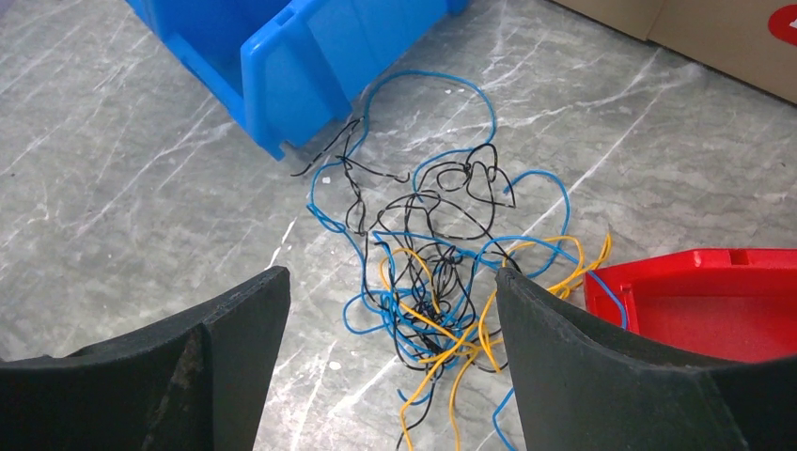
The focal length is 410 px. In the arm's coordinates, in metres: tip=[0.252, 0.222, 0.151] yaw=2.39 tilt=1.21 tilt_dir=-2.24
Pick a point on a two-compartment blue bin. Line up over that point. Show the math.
Two-compartment blue bin: at (286, 56)
Spot straight below the gripper: (445, 315)
Offset right in the image ≈ -0.081 m
Offset up in the image ≈ 0.149 m
Image right, in the arm's axes = (cos(yaw), sin(yaw)) = (cos(2.39), sin(2.39)) = (-0.731, 0.683)
Image up, in the arm's axes = (-sin(yaw), cos(yaw)) = (-0.683, -0.731)
Move = offset right · image right + offset up · image up = -0.081 · (-0.731, 0.683) + 0.149 · (-0.683, -0.731) = (-0.043, -0.164) m
New position = tip + move = (0.252, 0.222) + (-0.043, -0.164) = (0.209, 0.058) m
Distance to move = √((-0.043)² + (-0.164)²) = 0.170 m
Lined up before moving (within 0.02 m)? 0.170 ≥ 0.02, so no
